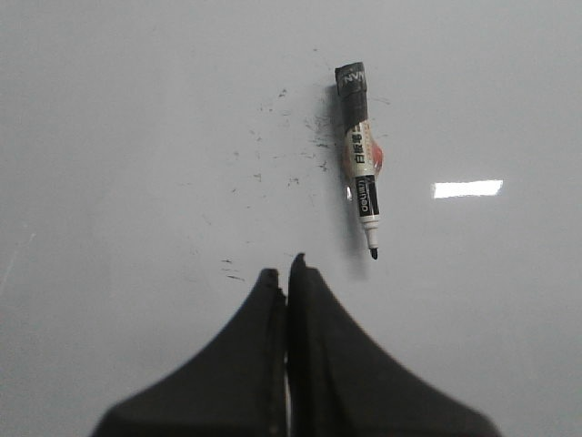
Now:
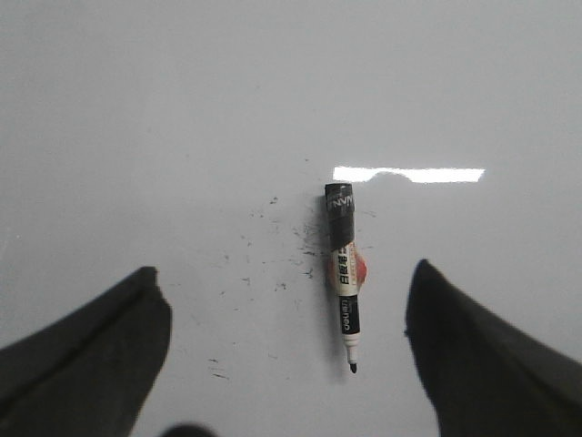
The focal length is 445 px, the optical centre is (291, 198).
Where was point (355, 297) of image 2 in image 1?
[372, 177]
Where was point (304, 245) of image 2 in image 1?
[316, 137]
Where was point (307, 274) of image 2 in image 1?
[321, 167]
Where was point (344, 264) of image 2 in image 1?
[358, 143]
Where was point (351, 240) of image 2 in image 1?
[365, 119]
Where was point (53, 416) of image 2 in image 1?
on the gripper
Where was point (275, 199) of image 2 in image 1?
[284, 92]
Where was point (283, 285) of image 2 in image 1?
[296, 179]
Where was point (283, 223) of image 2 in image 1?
[293, 116]
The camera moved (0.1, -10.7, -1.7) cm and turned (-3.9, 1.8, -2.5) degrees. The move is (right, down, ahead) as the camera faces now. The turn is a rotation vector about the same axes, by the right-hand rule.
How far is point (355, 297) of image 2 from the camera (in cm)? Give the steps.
In image 1: (372, 177)
Lens distortion: small
Corrected for the turn = (372, 177) rotated by (3.9, -1.8, 2.5) degrees = (360, 150)
Shift in y = 150 − 297 = -147 px
Pixels from centre = 150 − 198 = -48 px
Depth = (focal length × move down − pixels from centre × move ahead) / shift = (445 × (-10.7) − (-48) × (-1.7)) / (-147) = (-4761.5 − 81.6) / (-147) = -4843.1 / (-147) = 32.9 cm
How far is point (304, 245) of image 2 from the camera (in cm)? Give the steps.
In image 1: (316, 137)
Lens distortion: small
Corrected for the turn = (316, 137) rotated by (3.9, -1.8, 2.5) degrees = (306, 107)
Shift in y = 107 − 245 = -138 px
Pixels from centre = 107 − 198 = -91 px
Depth = (focal length × move down − pixels from centre × move ahead) / shift = (445 × (-10.7) − (-91) × (-1.7)) / (-138) = (-4761.5 − 154.7) / (-138) = -4916.2 / (-138) = 35.6 cm
